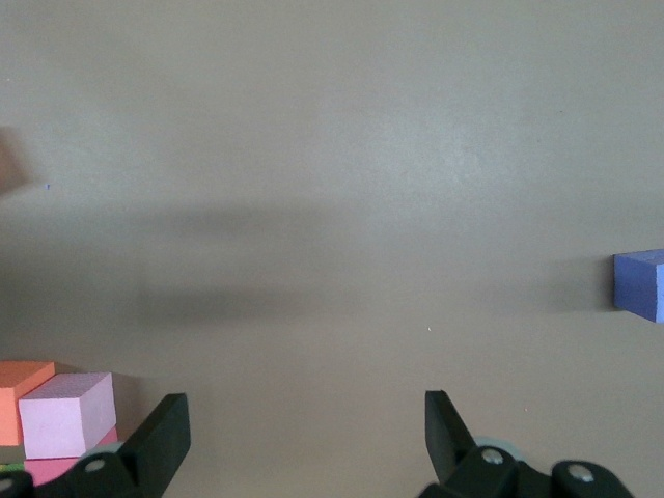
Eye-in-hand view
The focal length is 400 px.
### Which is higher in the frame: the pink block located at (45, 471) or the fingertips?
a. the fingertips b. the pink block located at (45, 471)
a. the fingertips

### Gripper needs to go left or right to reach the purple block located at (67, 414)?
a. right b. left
b. left

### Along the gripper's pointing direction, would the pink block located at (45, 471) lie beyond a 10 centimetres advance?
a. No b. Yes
b. Yes

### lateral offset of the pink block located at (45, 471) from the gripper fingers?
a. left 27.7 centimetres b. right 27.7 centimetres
a. left 27.7 centimetres

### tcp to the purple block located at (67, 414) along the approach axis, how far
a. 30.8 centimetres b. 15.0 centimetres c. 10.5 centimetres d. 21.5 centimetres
d. 21.5 centimetres

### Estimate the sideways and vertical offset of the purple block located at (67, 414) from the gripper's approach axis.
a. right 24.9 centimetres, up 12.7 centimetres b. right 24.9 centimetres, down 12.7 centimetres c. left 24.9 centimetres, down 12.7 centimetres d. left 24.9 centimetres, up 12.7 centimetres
c. left 24.9 centimetres, down 12.7 centimetres

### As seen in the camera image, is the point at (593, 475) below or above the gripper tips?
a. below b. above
a. below

